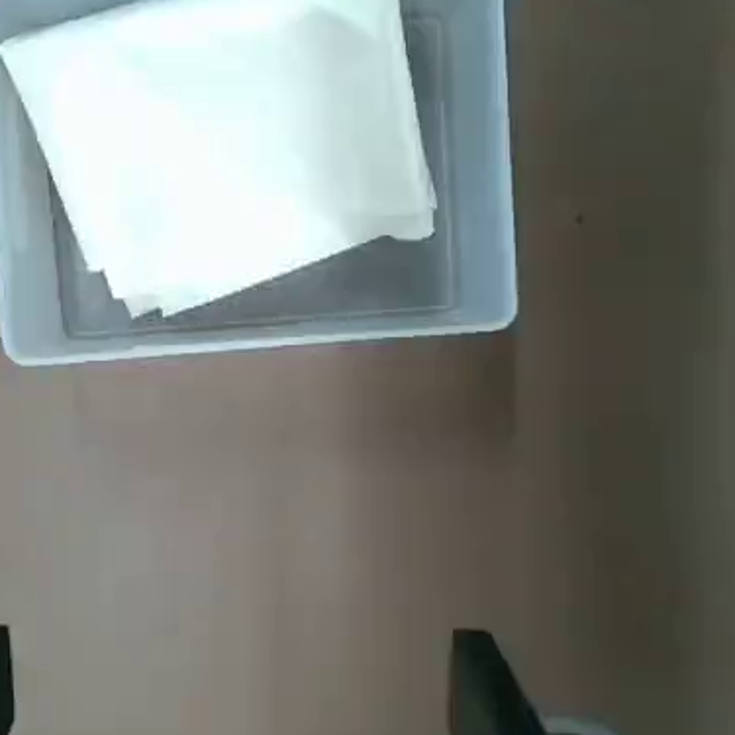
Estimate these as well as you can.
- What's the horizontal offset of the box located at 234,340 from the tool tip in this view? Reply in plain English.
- It's 25 millimeters to the left.
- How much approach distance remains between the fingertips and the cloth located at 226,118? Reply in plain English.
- The cloth located at 226,118: 346 millimeters.
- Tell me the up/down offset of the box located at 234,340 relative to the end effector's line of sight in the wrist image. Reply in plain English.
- Approximately 43 millimeters up.
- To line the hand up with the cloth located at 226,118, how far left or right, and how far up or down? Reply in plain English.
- Move 29 millimeters to the left and 182 millimeters up.
